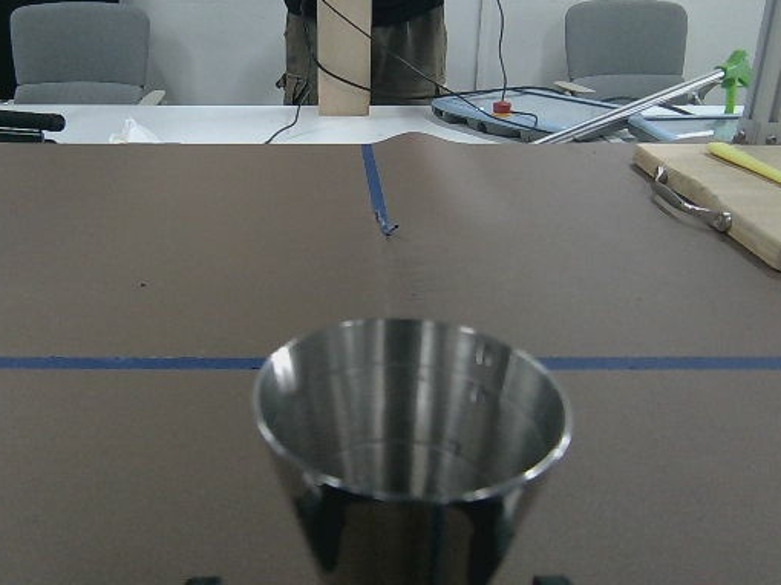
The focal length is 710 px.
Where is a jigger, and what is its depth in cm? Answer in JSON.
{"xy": [415, 432], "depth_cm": 15.1}
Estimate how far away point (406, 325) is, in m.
0.147
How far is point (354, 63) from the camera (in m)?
1.268
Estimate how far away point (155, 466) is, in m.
0.268
